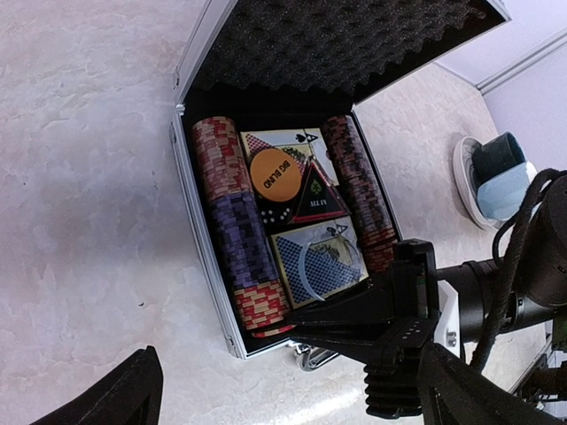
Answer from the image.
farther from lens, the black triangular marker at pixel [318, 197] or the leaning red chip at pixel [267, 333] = the black triangular marker
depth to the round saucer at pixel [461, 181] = 17.9 inches
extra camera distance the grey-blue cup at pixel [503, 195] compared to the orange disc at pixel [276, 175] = 5.9 inches
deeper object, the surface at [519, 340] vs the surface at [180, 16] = the surface at [519, 340]
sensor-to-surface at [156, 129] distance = 10.3 inches
